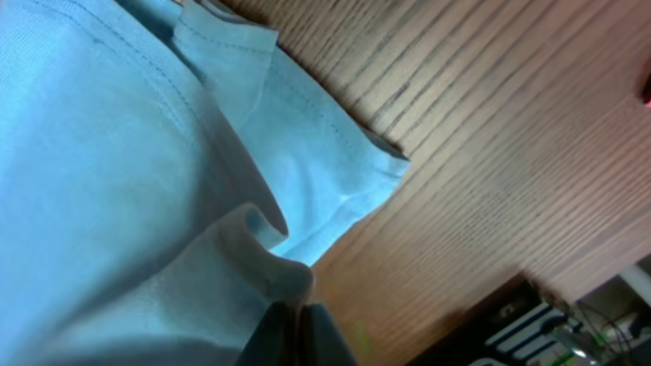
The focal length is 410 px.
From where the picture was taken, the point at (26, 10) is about 13.8 centimeters away.
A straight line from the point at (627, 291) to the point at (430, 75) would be 185.6 centimeters long.
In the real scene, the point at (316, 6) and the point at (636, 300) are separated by 198.4 centimeters, point to point.
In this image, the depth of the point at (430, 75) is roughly 18.7 centimeters.
